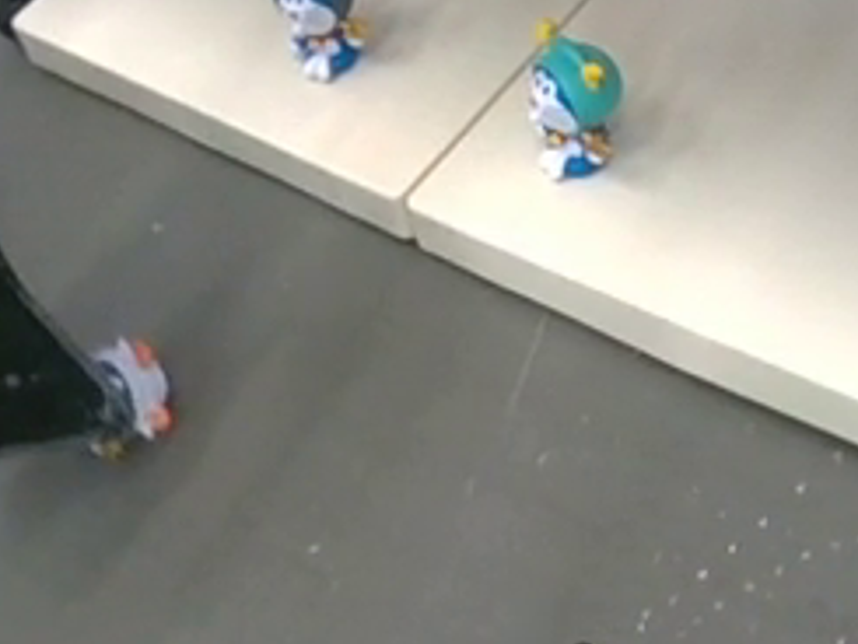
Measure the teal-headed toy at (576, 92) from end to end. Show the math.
Actual size ~ 4.5 cm
Edge pixels: (576, 40), (576, 176)
Apparent size = 176 - 40 = 136 px
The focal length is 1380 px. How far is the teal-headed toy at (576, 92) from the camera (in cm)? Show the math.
Distance = focal length * actual size / apparent size = 1380 * 4.5 / 136 = 45.7 cm
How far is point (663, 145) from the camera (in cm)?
44.9
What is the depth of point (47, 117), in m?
0.602
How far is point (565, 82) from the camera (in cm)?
42.3
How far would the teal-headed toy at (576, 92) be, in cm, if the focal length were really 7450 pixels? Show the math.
Distance = focal length * actual size / apparent size = 7450 * 4.5 / 136 = 246.5 cm
